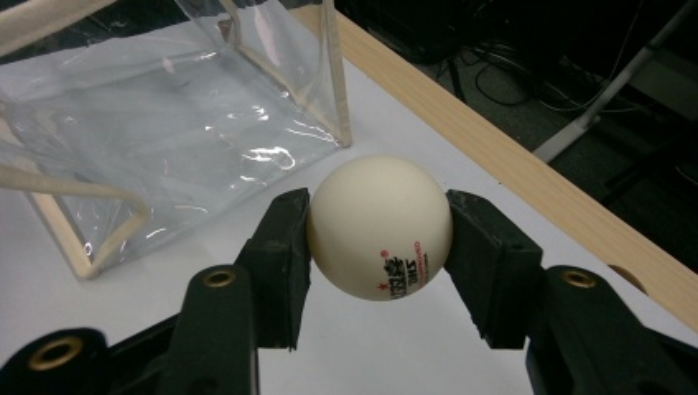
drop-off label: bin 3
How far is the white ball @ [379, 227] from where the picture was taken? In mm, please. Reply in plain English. The camera sees the white ball @ [379, 227] at a depth of 78 millimetres.
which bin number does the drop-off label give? the label says bin 3.
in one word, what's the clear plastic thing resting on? table
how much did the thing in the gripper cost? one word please unknown
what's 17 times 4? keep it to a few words it's 68
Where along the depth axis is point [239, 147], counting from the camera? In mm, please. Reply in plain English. Point [239, 147] lies at roughly 339 millimetres from the camera.
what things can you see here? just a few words ball, black gripper, clear plastic bag, table, cables
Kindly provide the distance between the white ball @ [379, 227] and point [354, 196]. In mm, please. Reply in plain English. The distance separating the white ball @ [379, 227] and point [354, 196] is roughly 10 millimetres.
